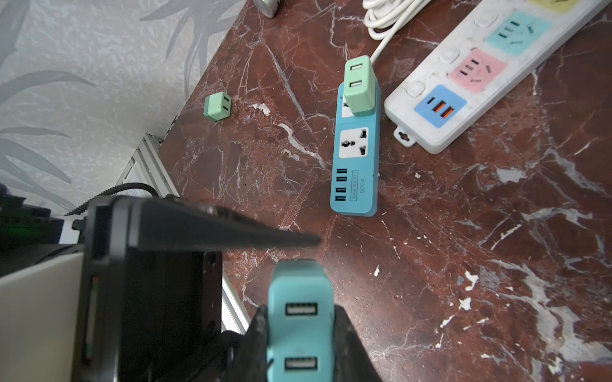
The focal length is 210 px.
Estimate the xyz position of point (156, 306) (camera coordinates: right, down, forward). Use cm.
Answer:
(-6.4, 4.9, 9.8)

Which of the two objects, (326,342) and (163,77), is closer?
(326,342)

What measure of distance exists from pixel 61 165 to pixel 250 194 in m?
0.50

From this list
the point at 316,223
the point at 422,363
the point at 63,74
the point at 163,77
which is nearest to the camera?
the point at 422,363

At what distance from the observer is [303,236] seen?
0.10 meters

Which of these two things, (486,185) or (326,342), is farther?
(486,185)

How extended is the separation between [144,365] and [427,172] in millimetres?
276

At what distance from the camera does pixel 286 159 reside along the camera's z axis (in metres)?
0.34

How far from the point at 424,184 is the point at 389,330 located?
6.12 inches

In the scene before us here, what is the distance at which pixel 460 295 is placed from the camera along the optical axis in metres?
0.21

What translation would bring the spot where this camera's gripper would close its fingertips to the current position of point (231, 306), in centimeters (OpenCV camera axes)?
(-10.2, 11.6, 24.3)

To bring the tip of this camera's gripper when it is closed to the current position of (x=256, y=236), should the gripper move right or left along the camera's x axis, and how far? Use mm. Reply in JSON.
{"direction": "left", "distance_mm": 17}

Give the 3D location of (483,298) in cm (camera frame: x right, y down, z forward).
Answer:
(17.5, 9.4, 20.3)

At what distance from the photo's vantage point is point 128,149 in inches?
22.52

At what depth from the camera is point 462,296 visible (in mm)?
211

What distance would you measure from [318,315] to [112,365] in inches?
3.18

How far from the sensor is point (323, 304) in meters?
0.08

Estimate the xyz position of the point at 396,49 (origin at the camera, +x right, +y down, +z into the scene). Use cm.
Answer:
(13.1, -17.8, 28.5)

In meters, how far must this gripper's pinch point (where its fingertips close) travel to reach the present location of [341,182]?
0.18

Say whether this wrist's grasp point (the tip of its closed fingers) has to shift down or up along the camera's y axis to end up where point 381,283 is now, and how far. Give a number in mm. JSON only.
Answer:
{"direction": "down", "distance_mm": 47}

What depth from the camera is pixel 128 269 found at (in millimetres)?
88

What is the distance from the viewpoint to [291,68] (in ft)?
1.21

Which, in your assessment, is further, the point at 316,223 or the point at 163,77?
the point at 163,77

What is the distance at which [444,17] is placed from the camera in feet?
0.86

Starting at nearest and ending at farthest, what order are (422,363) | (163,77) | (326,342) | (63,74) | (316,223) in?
1. (326,342)
2. (422,363)
3. (316,223)
4. (63,74)
5. (163,77)

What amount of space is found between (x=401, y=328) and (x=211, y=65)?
1.853 ft

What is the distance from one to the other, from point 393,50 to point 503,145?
0.556ft
